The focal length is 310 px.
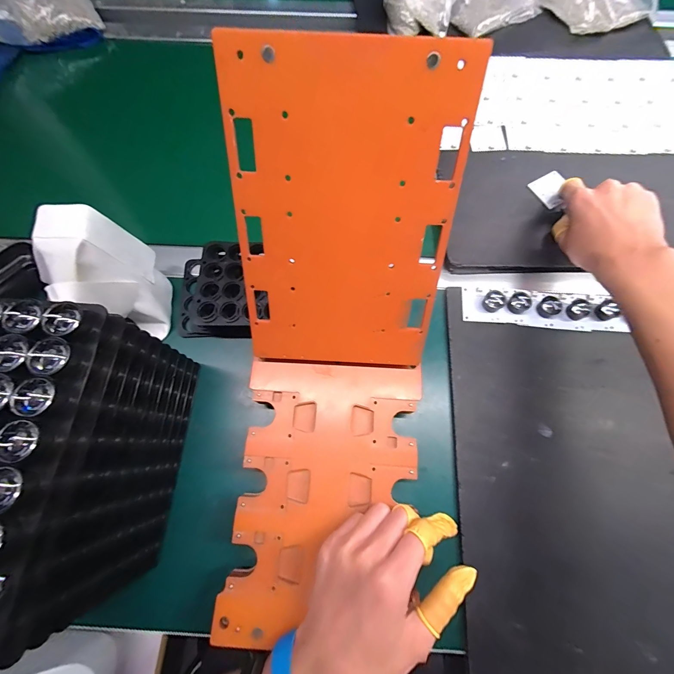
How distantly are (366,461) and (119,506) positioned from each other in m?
0.200

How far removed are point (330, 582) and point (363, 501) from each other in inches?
2.62

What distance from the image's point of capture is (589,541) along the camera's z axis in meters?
0.299

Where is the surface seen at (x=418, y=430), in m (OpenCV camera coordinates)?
(0.086, 0.098, 0.330)

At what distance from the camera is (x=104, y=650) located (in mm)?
397

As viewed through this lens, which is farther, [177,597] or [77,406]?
[177,597]

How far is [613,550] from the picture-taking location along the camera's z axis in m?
0.290

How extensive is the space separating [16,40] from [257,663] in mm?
913

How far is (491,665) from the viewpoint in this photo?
25.9 cm

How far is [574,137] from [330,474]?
0.538 m

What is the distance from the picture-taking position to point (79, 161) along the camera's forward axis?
693 millimetres

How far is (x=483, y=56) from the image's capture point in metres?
0.181

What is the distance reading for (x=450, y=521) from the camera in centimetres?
25.5

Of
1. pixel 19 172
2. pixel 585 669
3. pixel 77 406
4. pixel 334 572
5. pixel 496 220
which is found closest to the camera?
pixel 77 406

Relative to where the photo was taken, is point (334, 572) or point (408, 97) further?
point (334, 572)

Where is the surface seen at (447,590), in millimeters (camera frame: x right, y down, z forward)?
(79, 180, 223)

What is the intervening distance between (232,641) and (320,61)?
1.359 feet

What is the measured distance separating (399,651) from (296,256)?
0.283 m

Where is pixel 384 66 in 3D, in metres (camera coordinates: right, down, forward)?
(0.028, -0.161, 0.187)

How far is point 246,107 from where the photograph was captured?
0.651ft

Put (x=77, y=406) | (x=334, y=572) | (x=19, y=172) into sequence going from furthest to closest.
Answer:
(x=19, y=172) → (x=334, y=572) → (x=77, y=406)

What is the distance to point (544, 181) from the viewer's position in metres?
0.411

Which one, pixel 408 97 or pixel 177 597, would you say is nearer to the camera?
pixel 408 97
